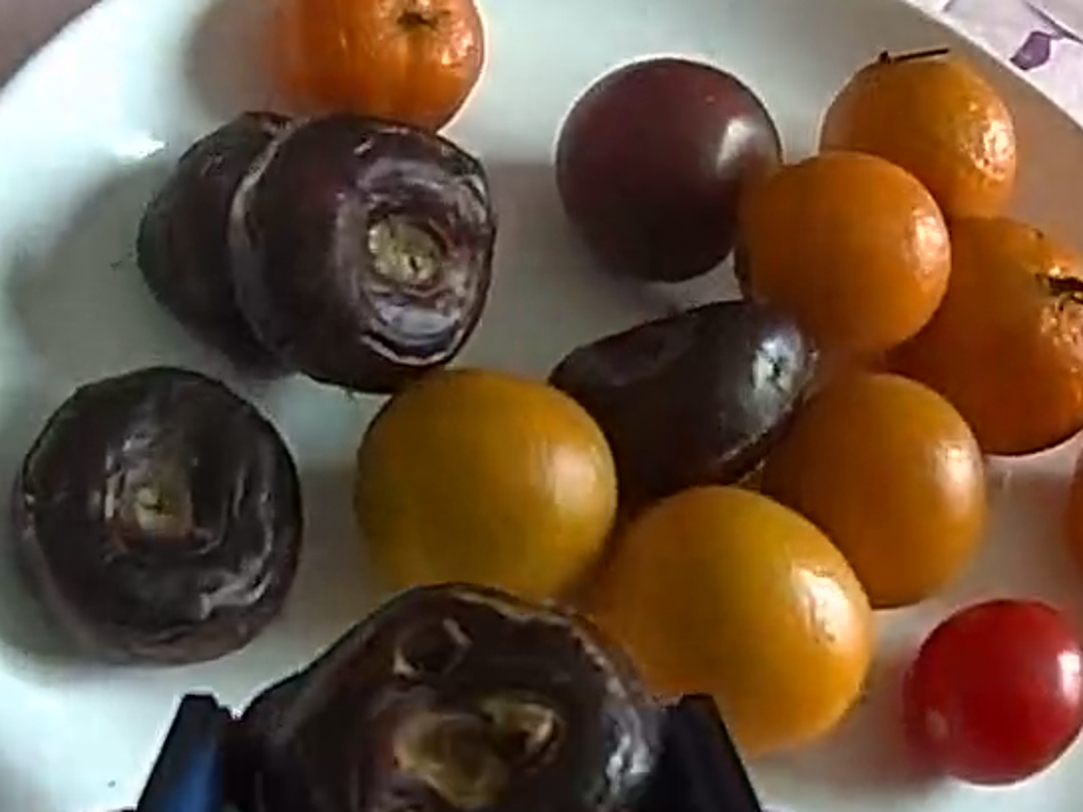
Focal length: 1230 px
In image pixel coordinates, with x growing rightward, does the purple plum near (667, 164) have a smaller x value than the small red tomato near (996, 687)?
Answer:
yes
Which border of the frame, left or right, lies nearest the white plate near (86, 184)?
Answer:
left
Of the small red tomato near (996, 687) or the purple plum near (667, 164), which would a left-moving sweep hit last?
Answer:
the purple plum
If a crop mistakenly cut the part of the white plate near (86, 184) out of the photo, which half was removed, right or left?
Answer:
left
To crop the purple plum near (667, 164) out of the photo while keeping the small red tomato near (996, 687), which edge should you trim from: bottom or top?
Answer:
top
